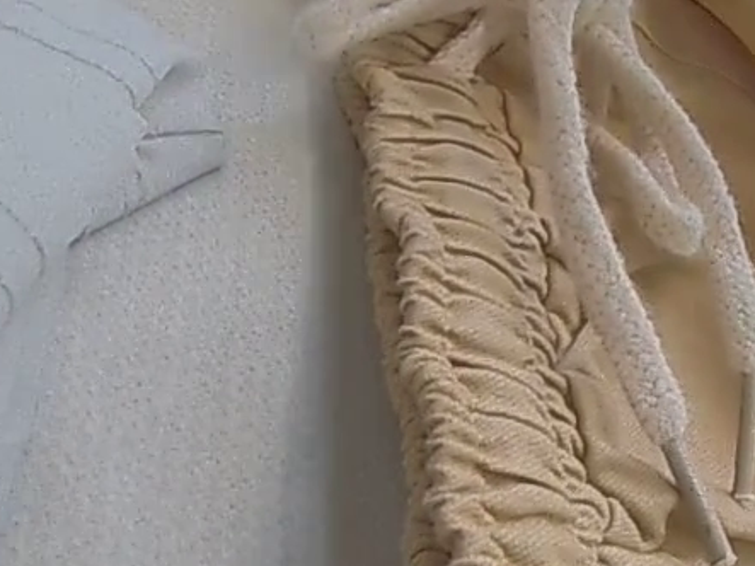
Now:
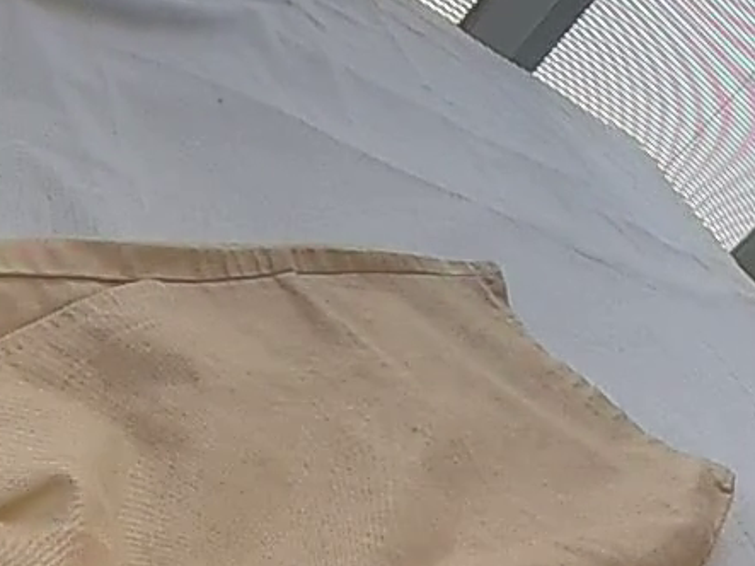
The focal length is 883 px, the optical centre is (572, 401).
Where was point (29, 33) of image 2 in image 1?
out of view
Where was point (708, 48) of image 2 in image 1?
out of view
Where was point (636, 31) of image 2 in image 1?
out of view
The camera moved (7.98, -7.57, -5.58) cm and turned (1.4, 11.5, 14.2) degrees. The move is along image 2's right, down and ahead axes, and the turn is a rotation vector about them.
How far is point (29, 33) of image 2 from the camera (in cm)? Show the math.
Match in image 1: out of view, so can't triangulate
Depth ~ 39.0 cm
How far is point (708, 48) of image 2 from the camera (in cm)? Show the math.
Match in image 1: out of view, so can't triangulate
Depth ~ 175.3 cm
